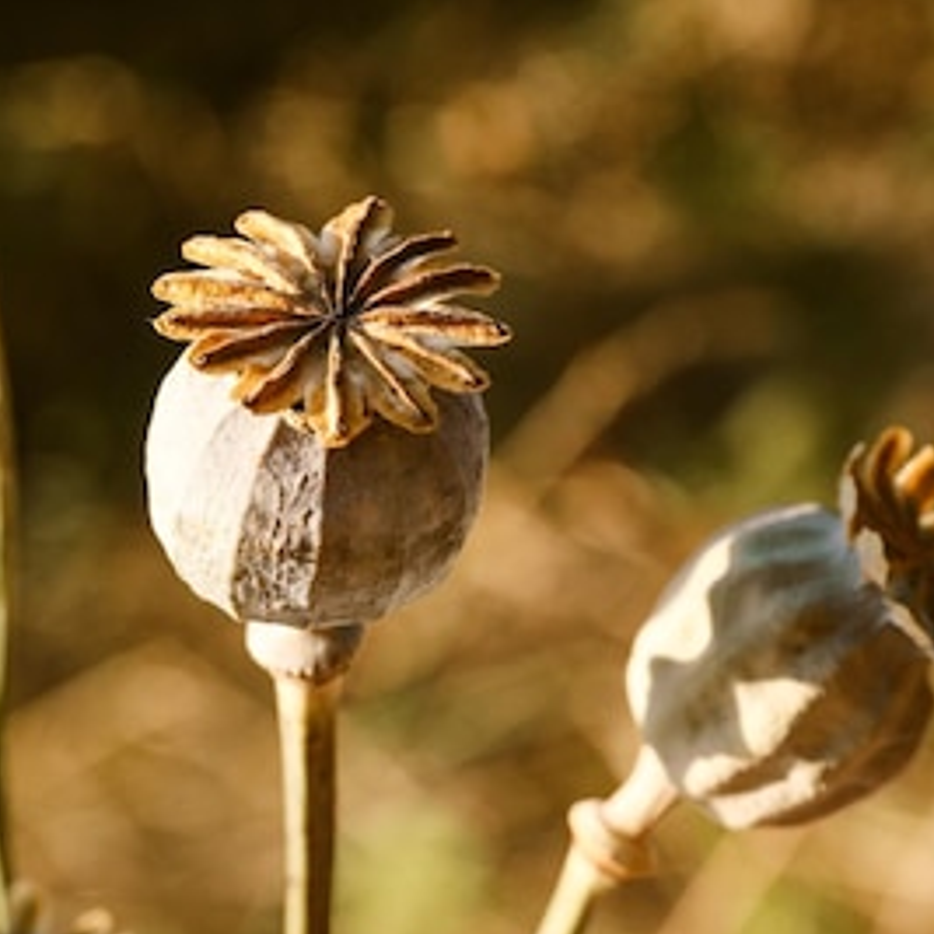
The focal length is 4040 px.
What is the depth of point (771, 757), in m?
0.449
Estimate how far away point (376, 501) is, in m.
0.407
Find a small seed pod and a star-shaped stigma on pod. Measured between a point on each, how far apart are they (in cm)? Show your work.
Small seed pod: pixel (320, 418), depth ≈ 40.0 cm
Star-shaped stigma on pod: pixel (334, 320), depth ≈ 40.4 cm
Difference across the image ≈ 1.0 cm
Depth difference = 40.4 - 40.0 = 0.4 cm
Distance = sqrt(difference across the image^2 + depth difference^2) = sqrt(1.0^2 + 0.4^2) = 1.1 cm
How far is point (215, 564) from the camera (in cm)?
41.2
